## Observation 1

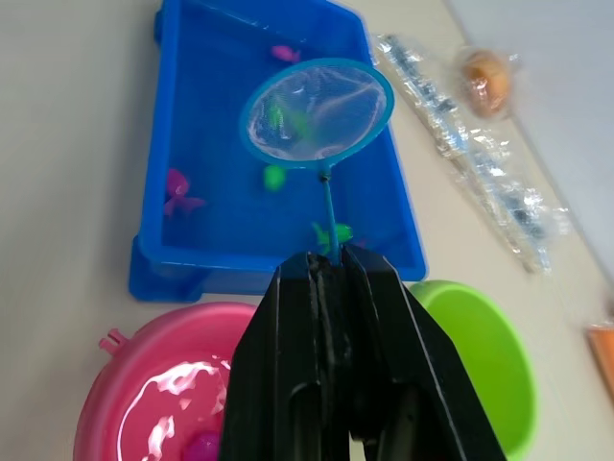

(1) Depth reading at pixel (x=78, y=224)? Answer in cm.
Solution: Approx. 25.2 cm
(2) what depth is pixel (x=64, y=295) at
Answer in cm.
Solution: Approx. 23.1 cm
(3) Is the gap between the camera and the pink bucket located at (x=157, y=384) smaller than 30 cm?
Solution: Yes
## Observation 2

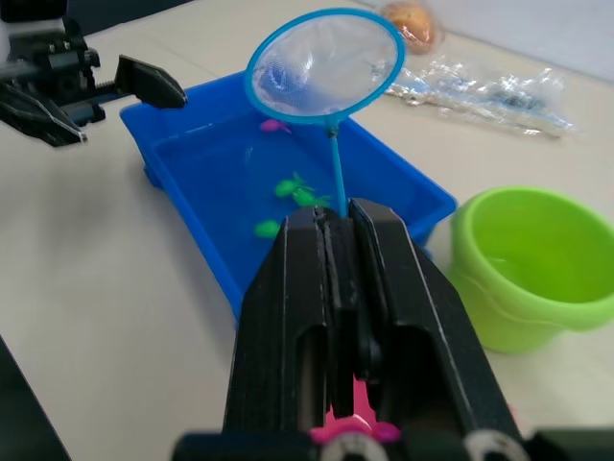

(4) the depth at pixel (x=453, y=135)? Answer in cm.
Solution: Approx. 46.8 cm
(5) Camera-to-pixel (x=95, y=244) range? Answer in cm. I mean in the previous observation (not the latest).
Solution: Approx. 25.3 cm
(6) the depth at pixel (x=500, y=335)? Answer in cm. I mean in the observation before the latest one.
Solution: Approx. 26.9 cm
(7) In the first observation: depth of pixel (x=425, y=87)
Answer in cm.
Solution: Approx. 53.0 cm
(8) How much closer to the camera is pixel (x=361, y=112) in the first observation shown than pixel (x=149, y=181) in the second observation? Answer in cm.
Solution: 21.7 cm
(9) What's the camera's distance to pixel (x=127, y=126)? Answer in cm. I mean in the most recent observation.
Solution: Approx. 36.5 cm
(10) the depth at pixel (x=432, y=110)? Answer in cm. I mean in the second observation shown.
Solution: Approx. 50.3 cm
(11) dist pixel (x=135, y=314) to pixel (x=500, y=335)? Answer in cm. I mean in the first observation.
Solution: Approx. 25.5 cm
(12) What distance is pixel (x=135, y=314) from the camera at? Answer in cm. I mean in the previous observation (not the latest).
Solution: Approx. 24.5 cm
